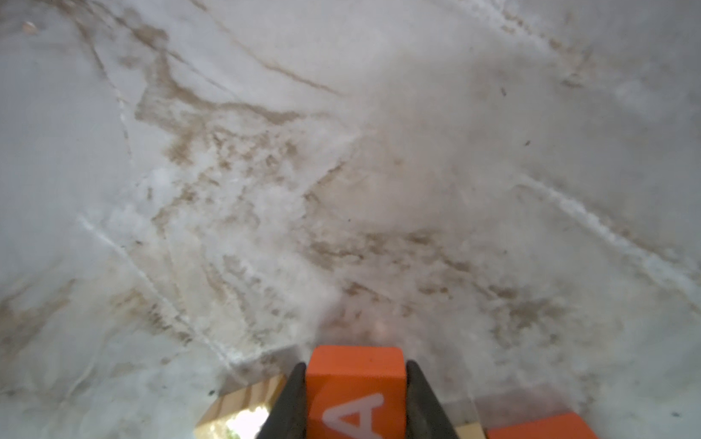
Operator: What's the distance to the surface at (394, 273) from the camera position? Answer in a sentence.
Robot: The image puts the surface at (394, 273) at a depth of 3.8 in.
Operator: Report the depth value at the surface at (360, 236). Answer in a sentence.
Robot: From the viewpoint of this photo, the surface at (360, 236) is 3.8 in away.
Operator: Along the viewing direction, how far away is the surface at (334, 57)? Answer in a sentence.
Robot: Looking through the camera, the surface at (334, 57) is about 3.7 in away.
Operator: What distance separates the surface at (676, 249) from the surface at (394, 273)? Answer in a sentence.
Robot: Going straight from the surface at (676, 249) to the surface at (394, 273) covers 3.4 in.
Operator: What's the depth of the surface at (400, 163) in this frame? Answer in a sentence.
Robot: Seen from the camera, the surface at (400, 163) lies at a depth of 3.7 in.
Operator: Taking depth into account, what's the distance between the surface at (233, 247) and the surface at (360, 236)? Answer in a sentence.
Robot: The distance separating the surface at (233, 247) and the surface at (360, 236) is roughly 1.8 in.
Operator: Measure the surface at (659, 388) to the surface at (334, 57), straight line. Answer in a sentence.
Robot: The distance of the surface at (659, 388) from the surface at (334, 57) is about 5.7 in.
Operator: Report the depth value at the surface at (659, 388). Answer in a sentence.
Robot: The camera is separated from the surface at (659, 388) by 3.5 in.
